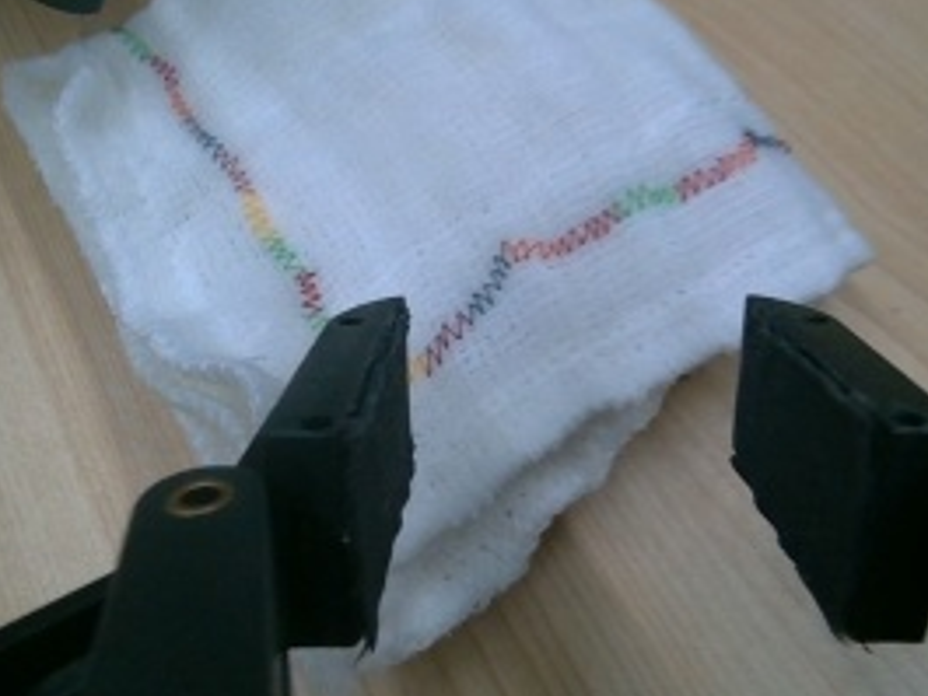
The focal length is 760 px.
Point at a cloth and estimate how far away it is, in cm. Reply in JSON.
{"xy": [404, 110], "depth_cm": 14.7}
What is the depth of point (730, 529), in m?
0.140
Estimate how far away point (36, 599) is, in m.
0.127
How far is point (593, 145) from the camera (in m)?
0.142
